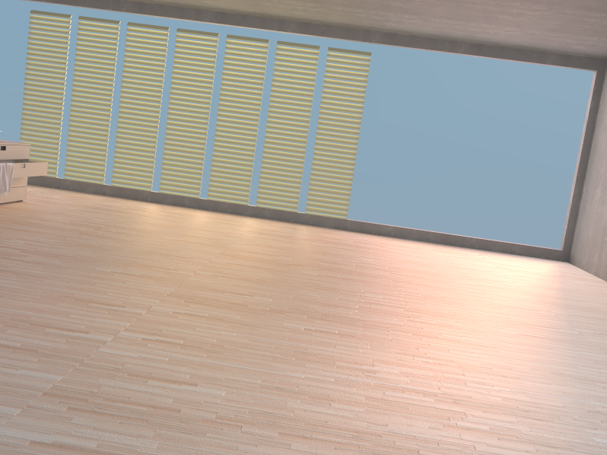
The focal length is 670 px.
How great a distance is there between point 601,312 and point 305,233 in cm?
331

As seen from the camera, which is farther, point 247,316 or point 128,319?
point 247,316

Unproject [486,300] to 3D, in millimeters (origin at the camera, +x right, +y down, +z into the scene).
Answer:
(1395, 561, 5184)

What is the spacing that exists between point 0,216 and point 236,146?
133 inches

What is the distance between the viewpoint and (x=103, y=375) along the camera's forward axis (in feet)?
8.44

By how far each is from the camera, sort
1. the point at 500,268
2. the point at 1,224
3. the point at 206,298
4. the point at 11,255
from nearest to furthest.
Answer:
the point at 206,298 < the point at 11,255 < the point at 1,224 < the point at 500,268

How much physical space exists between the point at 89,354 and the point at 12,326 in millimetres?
477

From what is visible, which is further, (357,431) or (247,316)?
(247,316)

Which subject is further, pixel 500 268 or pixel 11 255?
pixel 500 268

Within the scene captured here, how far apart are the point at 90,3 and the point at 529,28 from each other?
527 centimetres

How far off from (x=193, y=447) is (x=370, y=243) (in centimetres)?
564

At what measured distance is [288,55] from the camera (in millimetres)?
8404

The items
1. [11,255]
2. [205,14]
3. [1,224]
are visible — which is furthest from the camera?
[205,14]

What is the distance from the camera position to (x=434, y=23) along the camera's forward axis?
7352mm

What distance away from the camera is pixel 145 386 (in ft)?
8.29

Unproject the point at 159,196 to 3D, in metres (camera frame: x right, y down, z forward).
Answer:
(-1.86, -0.40, 8.68)

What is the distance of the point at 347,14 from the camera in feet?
24.5

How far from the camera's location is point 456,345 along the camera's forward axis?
3765 mm

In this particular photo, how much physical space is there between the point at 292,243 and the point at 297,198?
1919 mm

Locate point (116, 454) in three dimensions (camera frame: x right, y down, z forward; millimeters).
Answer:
(-552, 671, 1973)

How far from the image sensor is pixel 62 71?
862 centimetres

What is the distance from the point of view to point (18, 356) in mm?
2639

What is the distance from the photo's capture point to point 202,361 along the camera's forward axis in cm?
290
